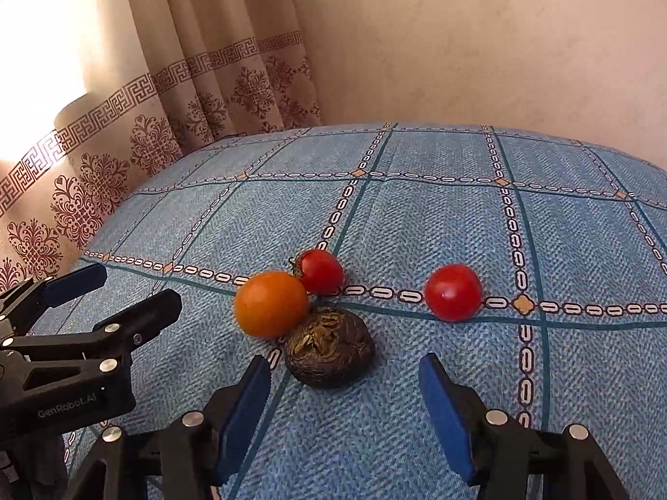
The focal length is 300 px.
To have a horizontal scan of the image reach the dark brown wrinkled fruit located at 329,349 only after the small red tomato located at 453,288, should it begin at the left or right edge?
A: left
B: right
B
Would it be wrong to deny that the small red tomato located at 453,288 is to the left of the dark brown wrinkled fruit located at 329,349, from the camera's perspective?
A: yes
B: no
B
